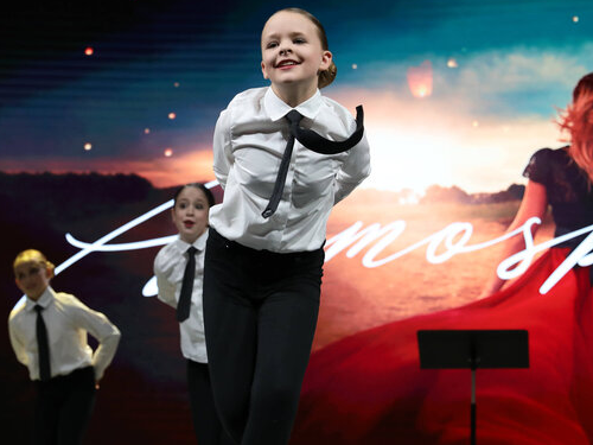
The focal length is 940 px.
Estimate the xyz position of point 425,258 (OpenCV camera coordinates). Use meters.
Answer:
(0.79, 0.22, 5.82)

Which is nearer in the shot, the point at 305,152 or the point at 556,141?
the point at 305,152

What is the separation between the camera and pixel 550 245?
5.77m

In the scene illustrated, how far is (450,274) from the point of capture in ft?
19.0

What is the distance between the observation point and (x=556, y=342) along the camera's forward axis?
569 cm

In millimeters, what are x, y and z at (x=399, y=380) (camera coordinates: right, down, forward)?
(621, 957, 5747)

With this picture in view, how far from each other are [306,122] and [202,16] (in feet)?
12.6

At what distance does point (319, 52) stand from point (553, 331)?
12.1 ft

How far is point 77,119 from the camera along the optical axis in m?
6.04

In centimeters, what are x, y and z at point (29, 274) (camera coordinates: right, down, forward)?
(-144, 28, 503)

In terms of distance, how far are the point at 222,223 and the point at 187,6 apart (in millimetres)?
3933

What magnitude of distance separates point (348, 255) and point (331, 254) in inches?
4.1

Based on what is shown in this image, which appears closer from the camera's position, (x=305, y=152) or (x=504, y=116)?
(x=305, y=152)

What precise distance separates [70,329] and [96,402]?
1.03 metres

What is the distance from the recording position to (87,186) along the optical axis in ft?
19.7

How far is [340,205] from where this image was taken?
5.94 meters

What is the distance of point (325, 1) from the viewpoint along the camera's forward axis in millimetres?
6037

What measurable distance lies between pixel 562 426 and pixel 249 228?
3.83 meters

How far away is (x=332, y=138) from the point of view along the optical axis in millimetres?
2506

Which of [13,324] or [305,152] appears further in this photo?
[13,324]

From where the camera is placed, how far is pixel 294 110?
7.92 ft
